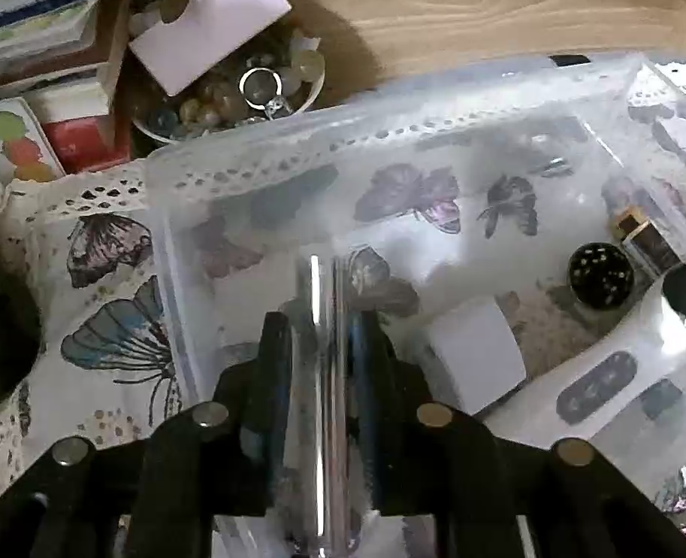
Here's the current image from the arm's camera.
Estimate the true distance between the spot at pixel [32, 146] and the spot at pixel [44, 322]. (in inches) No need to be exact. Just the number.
3
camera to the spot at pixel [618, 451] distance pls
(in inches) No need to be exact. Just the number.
7
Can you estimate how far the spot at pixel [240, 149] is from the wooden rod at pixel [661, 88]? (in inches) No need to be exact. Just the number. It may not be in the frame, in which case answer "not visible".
not visible
